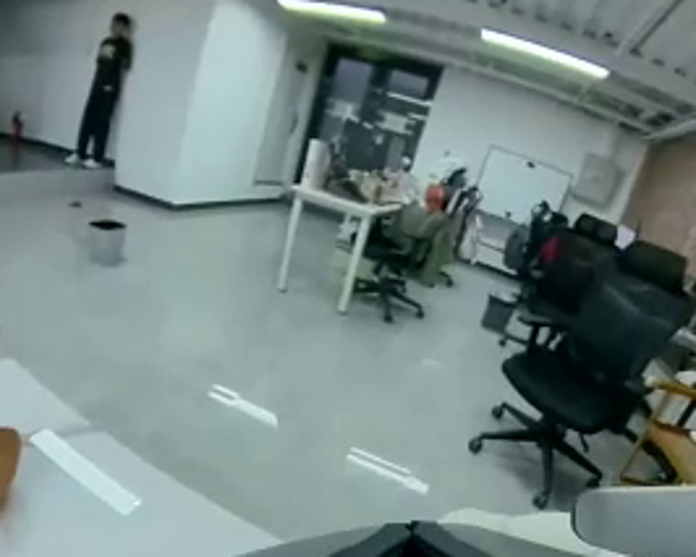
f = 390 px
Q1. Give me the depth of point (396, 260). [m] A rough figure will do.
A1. 2.82 m or so.

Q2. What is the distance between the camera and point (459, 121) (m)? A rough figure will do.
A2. I'd estimate 4.99 m.

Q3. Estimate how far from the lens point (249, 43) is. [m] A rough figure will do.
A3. I'd estimate 4.31 m.

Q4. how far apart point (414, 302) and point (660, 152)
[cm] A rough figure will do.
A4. About 369 cm apart.

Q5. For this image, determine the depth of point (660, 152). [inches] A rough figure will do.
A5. Estimated at 150 in.

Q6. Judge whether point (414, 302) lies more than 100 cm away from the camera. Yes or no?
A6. yes

